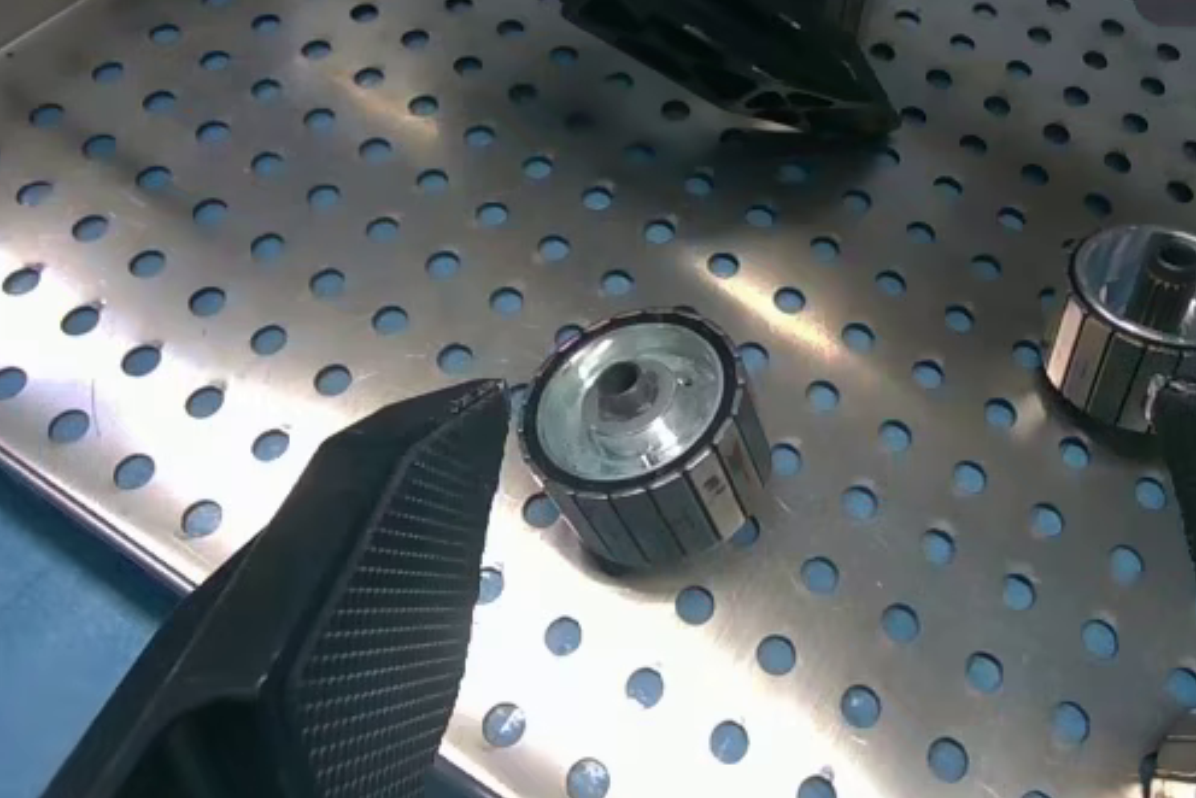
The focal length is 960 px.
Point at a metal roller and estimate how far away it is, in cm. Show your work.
Pixel: (640, 432)
Edge pixels: (600, 322), (685, 555)
Size in pixels = √((685 − 600)² + (555 − 322)²) = 248 px
Physical size ≈ 4.7 cm
Depth = focal length × physical size ÷ size in pixels = 960 × 4.7 ÷ 248 = 18.2 cm
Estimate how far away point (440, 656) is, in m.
0.081
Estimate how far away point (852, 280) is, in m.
0.227
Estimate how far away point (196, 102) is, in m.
0.241
